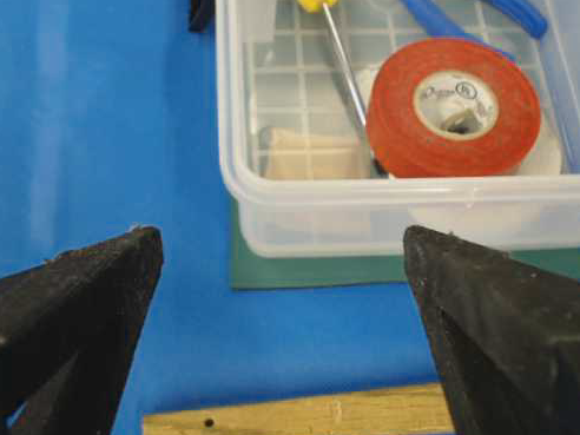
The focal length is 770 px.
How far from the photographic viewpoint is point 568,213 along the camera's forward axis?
1.041 feet

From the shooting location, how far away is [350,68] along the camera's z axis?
0.380m

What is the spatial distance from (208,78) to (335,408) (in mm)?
176

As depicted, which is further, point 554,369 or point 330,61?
point 330,61

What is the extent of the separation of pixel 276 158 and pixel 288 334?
8.5 centimetres

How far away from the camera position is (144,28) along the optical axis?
395 mm

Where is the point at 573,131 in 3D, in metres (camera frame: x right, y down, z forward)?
(0.137, -0.041, 0.369)

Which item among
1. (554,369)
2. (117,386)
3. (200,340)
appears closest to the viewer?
(554,369)

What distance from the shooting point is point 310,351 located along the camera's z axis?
32.6 centimetres

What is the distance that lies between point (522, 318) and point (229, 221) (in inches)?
10.19

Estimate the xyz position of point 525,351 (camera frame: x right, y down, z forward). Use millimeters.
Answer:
(30, 17, 97)

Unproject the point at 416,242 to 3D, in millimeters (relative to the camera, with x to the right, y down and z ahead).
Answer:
(25, 5, 150)

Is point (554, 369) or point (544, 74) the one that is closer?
point (554, 369)

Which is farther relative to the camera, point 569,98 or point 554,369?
point 569,98

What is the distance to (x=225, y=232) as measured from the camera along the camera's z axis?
1.139 feet

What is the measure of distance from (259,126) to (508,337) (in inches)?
10.91

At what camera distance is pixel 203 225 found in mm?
349

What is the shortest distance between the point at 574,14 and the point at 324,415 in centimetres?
22.6

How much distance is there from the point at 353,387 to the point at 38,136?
0.188 meters

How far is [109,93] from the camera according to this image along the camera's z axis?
1.237 ft

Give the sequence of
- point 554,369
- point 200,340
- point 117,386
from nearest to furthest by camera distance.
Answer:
point 554,369, point 117,386, point 200,340

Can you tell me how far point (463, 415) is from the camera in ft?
0.417

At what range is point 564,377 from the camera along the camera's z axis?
8.6cm
